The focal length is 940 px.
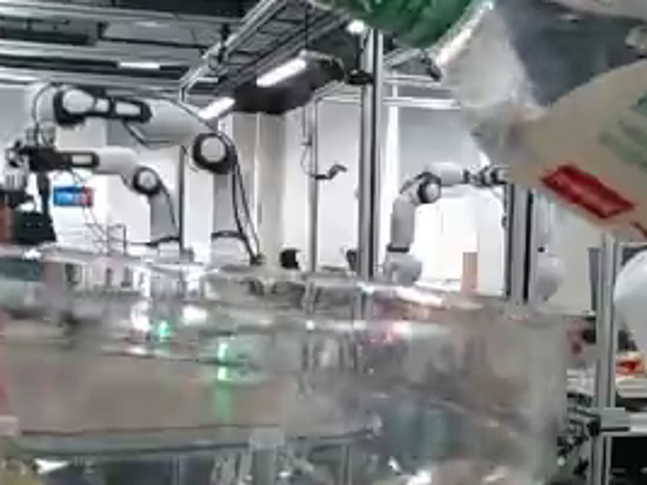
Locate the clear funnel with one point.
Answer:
(134,420)

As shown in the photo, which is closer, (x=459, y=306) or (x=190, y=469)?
(x=190, y=469)

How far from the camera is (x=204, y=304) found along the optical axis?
0.10m

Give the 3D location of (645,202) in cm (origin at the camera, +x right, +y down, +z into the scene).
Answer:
(7.0, -0.8, 20.9)

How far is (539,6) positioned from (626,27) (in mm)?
18

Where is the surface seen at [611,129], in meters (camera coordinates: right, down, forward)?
(0.059, -0.023, 0.198)

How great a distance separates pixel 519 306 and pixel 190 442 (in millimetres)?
51

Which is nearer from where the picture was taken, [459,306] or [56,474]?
[56,474]

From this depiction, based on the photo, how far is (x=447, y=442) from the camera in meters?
0.11

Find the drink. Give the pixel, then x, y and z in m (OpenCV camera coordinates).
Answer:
(640,78), at (0.063, -0.032, 0.193)

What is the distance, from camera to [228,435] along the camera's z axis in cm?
10.2

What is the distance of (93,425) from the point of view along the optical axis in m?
0.10

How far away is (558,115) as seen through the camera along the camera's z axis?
0.20 m

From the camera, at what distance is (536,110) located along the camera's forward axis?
0.20m

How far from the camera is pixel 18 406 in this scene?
9.8cm

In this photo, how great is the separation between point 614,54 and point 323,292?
107 millimetres

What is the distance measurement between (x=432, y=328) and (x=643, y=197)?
11.1cm

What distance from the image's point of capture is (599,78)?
0.19 meters
